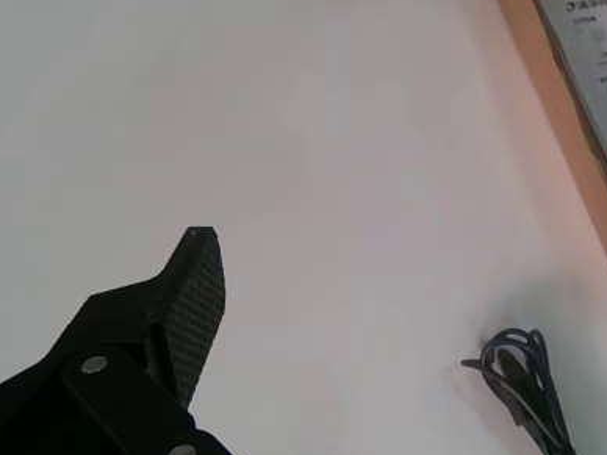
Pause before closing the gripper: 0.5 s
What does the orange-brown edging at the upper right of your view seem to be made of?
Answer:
It seems to be made of wood or a wood-like material.
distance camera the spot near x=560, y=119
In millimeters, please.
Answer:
353
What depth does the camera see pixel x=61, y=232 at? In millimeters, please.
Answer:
343
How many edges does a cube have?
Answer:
A cube has twelve edges.
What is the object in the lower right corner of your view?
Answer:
It is a dark cable that has been looped into a bundle.
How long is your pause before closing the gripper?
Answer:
The pause before closing the gripper is 0.5 s.
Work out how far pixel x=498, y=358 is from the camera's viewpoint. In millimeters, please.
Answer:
313
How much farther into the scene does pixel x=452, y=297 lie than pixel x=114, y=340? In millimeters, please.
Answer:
228
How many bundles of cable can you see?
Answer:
I can see one bundle of cable.
